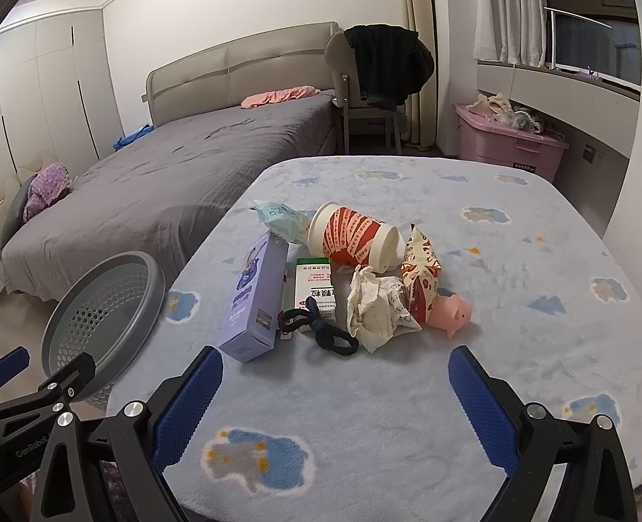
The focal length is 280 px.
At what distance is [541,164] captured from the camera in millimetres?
924

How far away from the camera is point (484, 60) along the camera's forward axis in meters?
1.13

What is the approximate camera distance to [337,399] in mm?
208

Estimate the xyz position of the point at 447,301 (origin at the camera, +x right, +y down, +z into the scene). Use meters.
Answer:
(0.113, 0.035, 0.232)

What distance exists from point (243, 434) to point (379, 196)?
0.41 m

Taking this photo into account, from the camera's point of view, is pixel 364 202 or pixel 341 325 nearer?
pixel 341 325

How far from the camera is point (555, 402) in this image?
15.8cm

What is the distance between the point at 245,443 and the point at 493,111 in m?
1.49

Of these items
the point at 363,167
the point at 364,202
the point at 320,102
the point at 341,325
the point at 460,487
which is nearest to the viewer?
the point at 460,487

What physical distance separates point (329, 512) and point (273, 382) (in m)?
0.12

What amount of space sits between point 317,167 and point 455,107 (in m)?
1.22

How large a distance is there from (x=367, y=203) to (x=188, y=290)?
30.4 centimetres

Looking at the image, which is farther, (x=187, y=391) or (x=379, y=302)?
(x=379, y=302)

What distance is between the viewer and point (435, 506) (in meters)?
0.12

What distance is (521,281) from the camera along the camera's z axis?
0.907 ft

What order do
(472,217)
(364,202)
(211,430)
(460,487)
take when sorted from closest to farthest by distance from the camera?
(460,487) < (211,430) < (472,217) < (364,202)

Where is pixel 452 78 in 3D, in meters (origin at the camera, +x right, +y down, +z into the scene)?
(0.800, -1.168, 1.347)

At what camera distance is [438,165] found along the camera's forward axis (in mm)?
561

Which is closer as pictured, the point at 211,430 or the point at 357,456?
the point at 357,456

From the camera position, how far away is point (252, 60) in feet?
6.09

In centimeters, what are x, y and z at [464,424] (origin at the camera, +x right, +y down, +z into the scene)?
(11.1, 12.6, 17.1)

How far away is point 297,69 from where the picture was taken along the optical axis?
1.85 meters

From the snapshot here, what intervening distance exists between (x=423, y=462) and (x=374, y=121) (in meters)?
2.12
